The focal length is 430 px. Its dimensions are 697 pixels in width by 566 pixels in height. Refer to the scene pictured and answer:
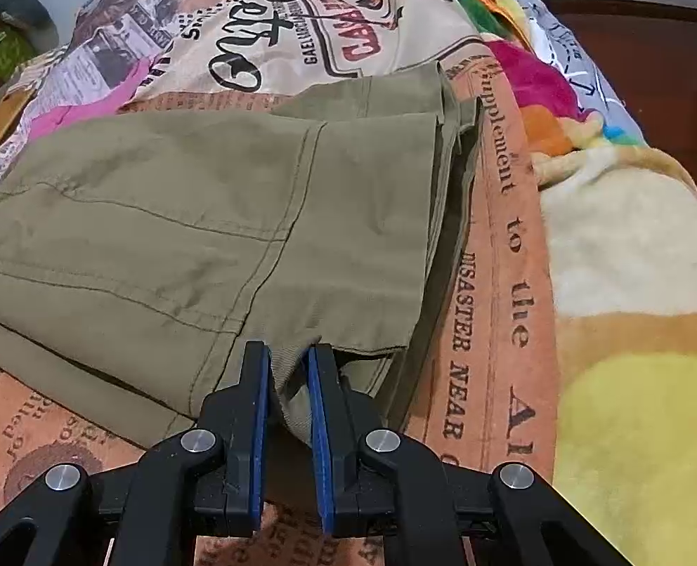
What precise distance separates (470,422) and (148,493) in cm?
13.8

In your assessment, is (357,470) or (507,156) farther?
(507,156)

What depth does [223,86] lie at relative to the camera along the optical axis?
1.211ft

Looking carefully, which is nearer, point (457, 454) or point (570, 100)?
point (457, 454)

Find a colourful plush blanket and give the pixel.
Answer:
(667,319)

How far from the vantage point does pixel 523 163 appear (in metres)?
0.254

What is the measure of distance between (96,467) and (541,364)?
18.2 cm

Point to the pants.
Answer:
(211, 222)

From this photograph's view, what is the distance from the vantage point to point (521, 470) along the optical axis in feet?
0.234

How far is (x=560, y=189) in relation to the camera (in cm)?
23.2

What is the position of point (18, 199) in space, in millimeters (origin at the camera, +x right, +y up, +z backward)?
(-183, 45, -188)

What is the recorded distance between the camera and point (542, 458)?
156mm

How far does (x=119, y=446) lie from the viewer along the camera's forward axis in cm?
12.1

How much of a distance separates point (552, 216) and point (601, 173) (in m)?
0.045

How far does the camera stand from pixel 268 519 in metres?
0.117

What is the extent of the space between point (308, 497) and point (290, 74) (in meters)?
0.363

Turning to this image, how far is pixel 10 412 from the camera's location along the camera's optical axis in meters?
0.125

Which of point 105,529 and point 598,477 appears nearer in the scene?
point 105,529

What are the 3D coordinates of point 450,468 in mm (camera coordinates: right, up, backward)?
(20, -35, -77)
